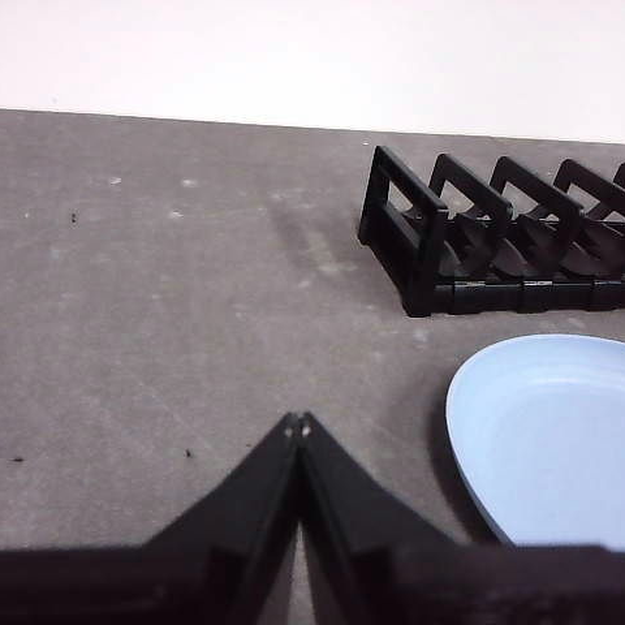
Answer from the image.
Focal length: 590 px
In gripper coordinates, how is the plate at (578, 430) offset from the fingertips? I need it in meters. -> Right 0.145 meters, down 0.092 meters and forward 0.151 meters.
